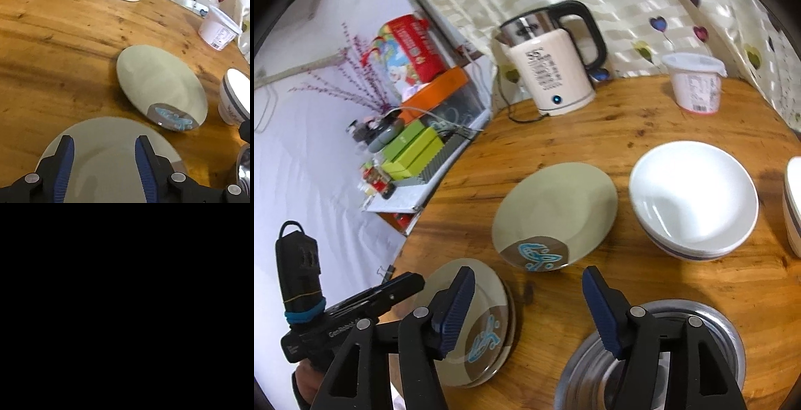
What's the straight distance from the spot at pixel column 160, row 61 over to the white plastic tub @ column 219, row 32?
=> 262 mm
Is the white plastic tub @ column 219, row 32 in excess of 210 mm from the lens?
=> yes
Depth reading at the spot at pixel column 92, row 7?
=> 345 mm
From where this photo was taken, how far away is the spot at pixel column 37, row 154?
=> 160 mm
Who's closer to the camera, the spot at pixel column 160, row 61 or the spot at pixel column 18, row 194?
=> the spot at pixel column 18, row 194
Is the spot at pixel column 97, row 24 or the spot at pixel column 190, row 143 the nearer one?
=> the spot at pixel column 190, row 143
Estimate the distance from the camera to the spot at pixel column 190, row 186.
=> 76 mm
